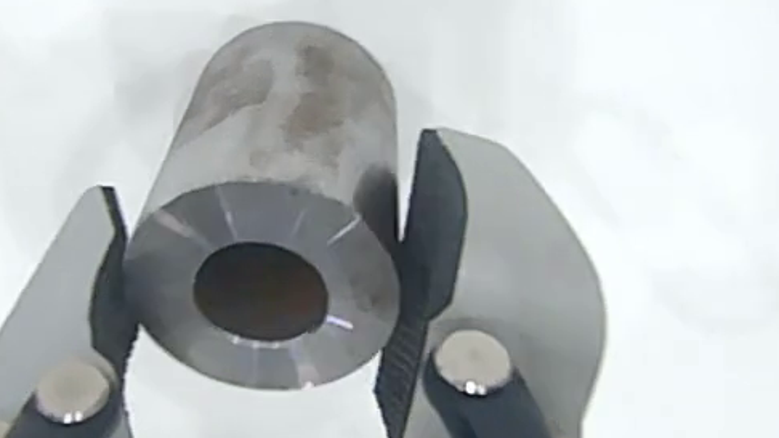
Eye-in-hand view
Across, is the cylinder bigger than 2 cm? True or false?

True.

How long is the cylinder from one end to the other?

5.9 cm.

